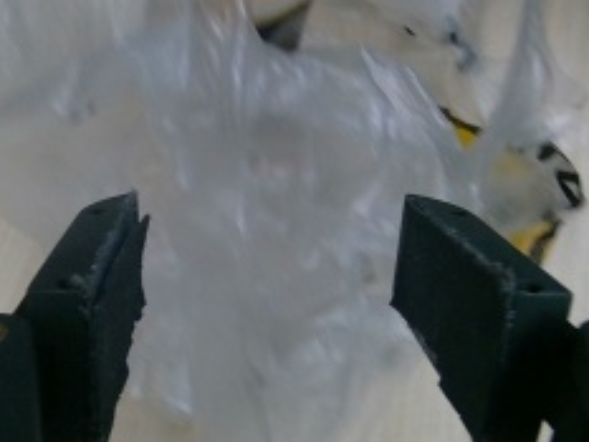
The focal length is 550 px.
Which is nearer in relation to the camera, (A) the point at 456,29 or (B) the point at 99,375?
(B) the point at 99,375

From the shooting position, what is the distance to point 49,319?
0.223 feet

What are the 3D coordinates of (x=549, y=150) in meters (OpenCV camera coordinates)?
(0.108, -0.031, 0.249)

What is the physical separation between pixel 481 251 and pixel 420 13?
246 millimetres

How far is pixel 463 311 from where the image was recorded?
3.34 inches

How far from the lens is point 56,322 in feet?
0.223

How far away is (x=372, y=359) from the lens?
0.254 meters

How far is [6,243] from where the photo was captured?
263 mm

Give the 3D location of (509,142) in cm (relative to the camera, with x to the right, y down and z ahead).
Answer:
(9.3, -3.5, 25.2)

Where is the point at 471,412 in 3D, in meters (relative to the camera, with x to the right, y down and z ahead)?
(0.025, 0.027, 0.082)

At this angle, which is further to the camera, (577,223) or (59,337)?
(577,223)

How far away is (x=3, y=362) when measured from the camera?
59 mm

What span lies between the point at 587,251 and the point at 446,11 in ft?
0.449

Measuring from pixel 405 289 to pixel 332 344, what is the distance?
14.9 cm

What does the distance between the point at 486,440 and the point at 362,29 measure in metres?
0.282

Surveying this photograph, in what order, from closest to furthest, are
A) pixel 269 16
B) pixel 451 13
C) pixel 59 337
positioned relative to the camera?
pixel 59 337 → pixel 269 16 → pixel 451 13

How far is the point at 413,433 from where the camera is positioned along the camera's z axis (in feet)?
0.808

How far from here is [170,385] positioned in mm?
234

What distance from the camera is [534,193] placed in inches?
9.54

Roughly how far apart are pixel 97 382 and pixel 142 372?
174 mm

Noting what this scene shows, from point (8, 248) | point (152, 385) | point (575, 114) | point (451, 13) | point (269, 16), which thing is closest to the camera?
point (269, 16)
